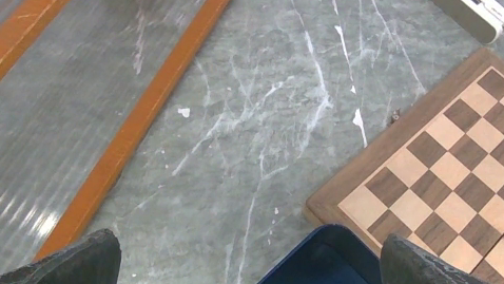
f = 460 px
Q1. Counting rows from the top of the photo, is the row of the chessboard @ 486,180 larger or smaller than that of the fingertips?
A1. The row number is smaller for the chessboard @ 486,180.

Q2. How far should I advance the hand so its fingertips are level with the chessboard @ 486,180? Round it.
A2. Along where the gripper points, the separation between its tips and the chessboard @ 486,180 is 20 cm.

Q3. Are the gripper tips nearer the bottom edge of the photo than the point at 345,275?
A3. No.

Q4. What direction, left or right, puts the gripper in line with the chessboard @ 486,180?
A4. In the photo, the chessboard @ 486,180 is found to the right of the gripper.

